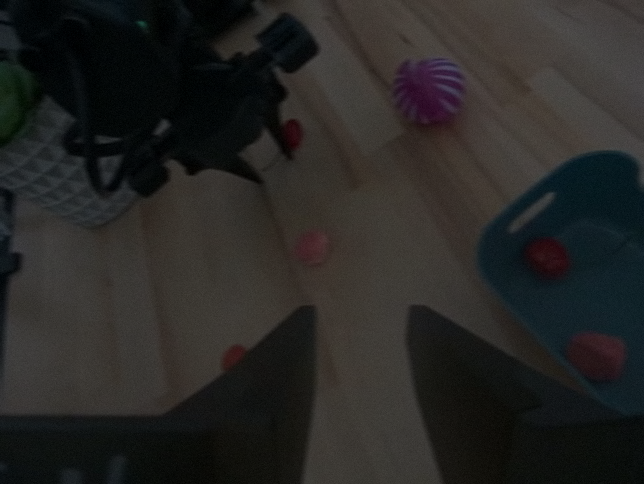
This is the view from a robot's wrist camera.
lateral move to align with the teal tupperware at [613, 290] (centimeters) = 15.9 to the right
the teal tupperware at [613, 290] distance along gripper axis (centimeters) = 13.3
